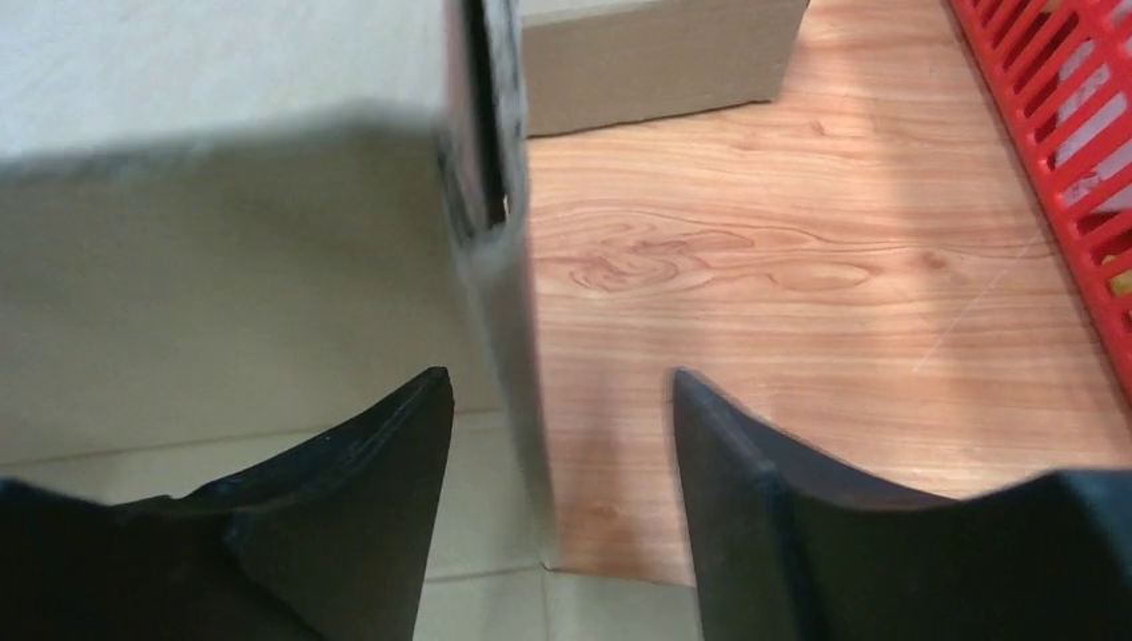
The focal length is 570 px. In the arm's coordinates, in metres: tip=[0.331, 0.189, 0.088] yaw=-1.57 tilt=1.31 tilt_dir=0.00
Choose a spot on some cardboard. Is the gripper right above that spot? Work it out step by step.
Cardboard: at (630, 60)
Where the gripper would land: (551, 448)
Gap right in the picture ≈ 0.036 m
Gap up in the picture ≈ 0.158 m
Picture right, in the arm's axes = (cos(yaw), sin(yaw)) = (cos(-1.57), sin(-1.57)) = (0.001, -1.000)
Picture up, in the arm's axes = (-sin(yaw), cos(yaw)) = (1.000, 0.001)
Move = gap right * picture right + gap up * picture up = 0.036 * (0.001, -1.000) + 0.158 * (1.000, 0.001) = (0.158, -0.036) m
Goal = tip + move = (0.331, 0.189) + (0.158, -0.036) = (0.489, 0.153) m
Length of the move = sqrt(0.158^2 + (-0.036)^2) = 0.162 m
Lined up (within 0.02 m)? 0.162 >= 0.02, so no
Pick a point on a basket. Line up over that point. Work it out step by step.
Basket: at (1051, 46)
Where the gripper would land: (551, 448)
Gap right in the picture ≈ 0.218 m
Gap up in the picture ≈ 0.163 m
Picture right, in the arm's axes = (cos(yaw), sin(yaw)) = (cos(-1.57), sin(-1.57)) = (0.001, -1.000)
Picture up, in the arm's axes = (-sin(yaw), cos(yaw)) = (1.000, 0.001)
Move = gap right * picture right + gap up * picture up = 0.218 * (0.001, -1.000) + 0.163 * (1.000, 0.001) = (0.163, -0.218) m
Goal = tip + move = (0.331, 0.189) + (0.163, -0.218) = (0.494, -0.029) m
Length of the move = sqrt(0.163^2 + (-0.218)^2) = 0.272 m
Lined up before the move (within 0.02 m)? 0.272 >= 0.02, so no
